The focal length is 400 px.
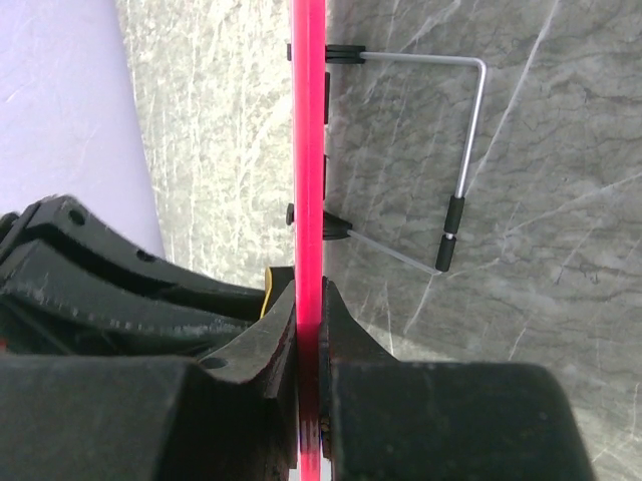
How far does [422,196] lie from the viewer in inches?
11.81

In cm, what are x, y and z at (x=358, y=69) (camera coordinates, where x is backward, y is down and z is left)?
(-31.5, -13.5, -2.4)

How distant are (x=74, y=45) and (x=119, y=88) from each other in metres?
0.09

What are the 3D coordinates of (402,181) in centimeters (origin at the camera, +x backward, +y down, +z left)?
(-31.1, -4.5, -5.8)

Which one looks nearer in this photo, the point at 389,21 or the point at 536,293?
the point at 536,293

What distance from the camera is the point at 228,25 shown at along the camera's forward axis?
16.98 inches

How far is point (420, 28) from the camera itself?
26.6 centimetres

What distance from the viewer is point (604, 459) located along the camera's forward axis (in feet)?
0.81

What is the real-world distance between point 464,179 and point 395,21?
12.4 cm

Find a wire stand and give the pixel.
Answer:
(464, 171)

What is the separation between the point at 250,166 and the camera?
47.2 cm

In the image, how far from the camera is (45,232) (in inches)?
6.14

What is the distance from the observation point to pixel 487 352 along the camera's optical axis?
29.2 centimetres

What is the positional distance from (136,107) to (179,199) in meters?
0.20

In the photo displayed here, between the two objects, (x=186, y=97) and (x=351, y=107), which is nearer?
(x=351, y=107)

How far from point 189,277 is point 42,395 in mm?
161

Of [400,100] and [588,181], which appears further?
[400,100]

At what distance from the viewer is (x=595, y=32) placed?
0.648 feet
